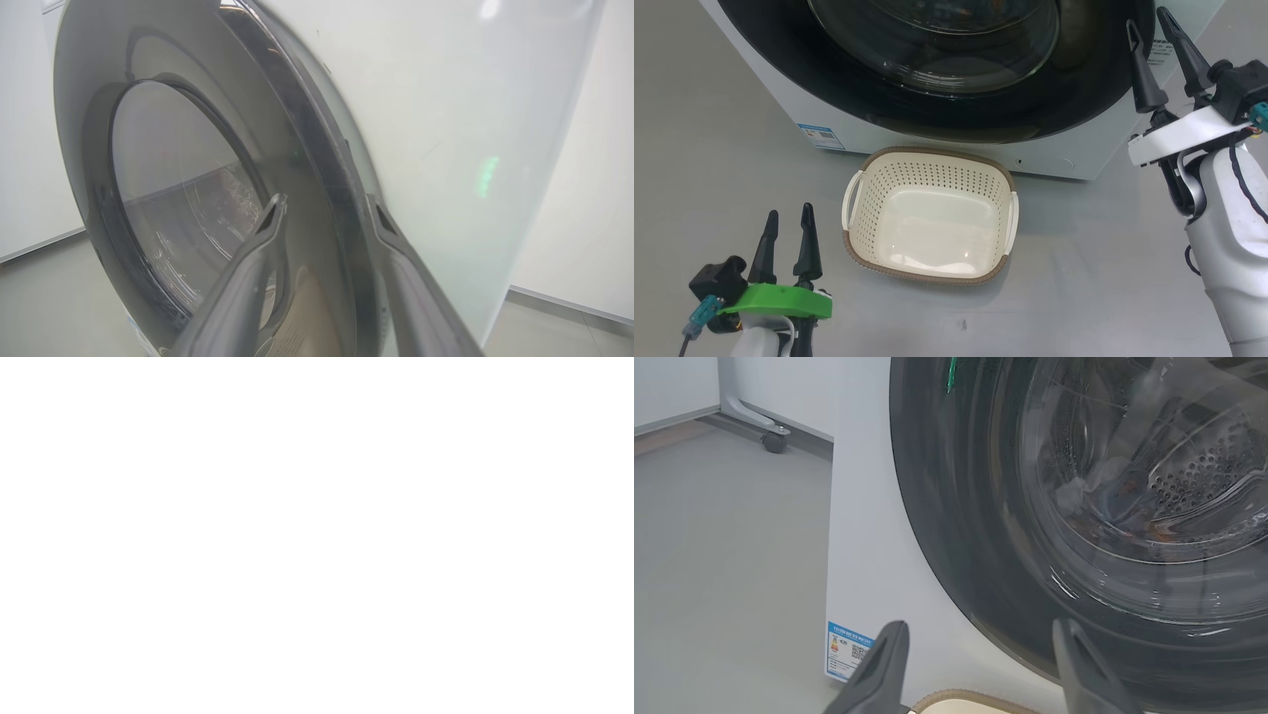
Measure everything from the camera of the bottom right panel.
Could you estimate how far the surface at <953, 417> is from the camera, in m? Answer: 0.220 m.
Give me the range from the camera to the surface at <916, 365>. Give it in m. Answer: 0.208 m.
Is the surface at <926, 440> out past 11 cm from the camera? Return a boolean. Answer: True
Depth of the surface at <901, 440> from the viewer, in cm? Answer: 22.6 cm.
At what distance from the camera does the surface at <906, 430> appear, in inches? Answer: 8.8 in.
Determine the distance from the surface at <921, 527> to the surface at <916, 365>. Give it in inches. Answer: 3.7 in.
